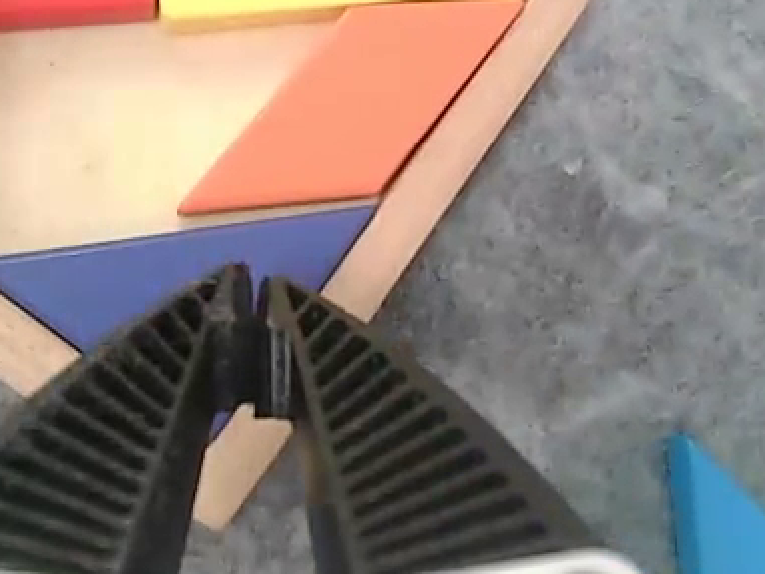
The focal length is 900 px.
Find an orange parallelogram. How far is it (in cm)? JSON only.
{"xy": [365, 98], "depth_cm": 16.1}
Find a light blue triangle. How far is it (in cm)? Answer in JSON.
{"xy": [736, 545], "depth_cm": 16.8}
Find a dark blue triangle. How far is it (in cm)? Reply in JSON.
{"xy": [136, 272], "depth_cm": 15.0}
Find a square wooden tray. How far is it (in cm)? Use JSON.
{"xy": [544, 4], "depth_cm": 17.3}
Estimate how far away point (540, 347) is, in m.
0.17
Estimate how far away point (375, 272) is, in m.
0.16
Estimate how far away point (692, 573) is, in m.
0.17
